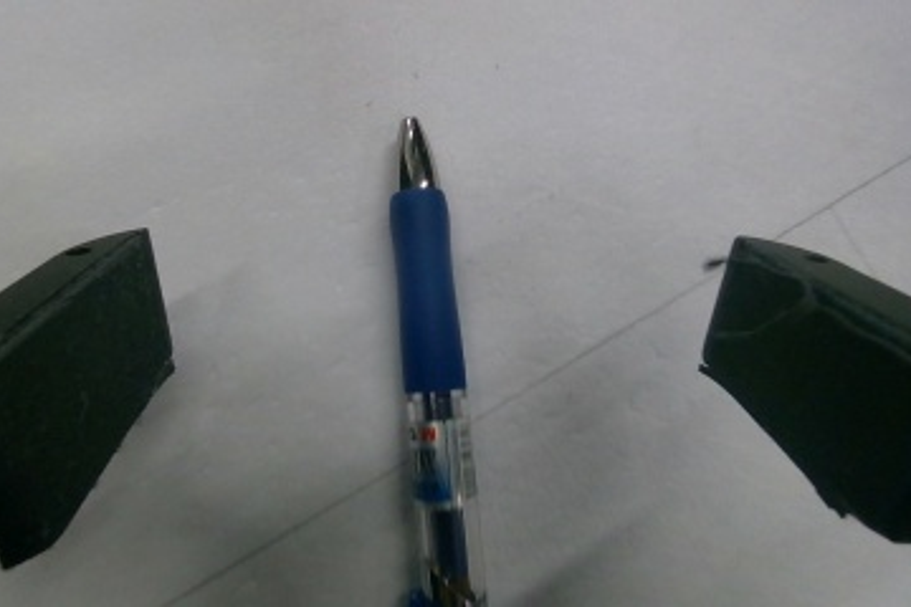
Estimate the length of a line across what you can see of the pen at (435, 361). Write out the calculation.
Real size ≈ 1.1 cm
Opposite edges: (403, 363), (461, 360)
Apparent size = √((461 − 403)² + (363 − 360)²) = 58 px
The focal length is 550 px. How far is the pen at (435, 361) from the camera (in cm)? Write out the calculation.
Depth = focal length × real size / apparent size = 550 × 1.1 / 58 = 10.4 cm
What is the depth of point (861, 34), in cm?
13.2
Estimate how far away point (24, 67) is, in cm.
11.1
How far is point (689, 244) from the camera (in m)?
0.120
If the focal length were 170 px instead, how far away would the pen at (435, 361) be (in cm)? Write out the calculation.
Depth = focal length × real size / apparent size = 170 × 1.1 / 58 = 3.2 cm
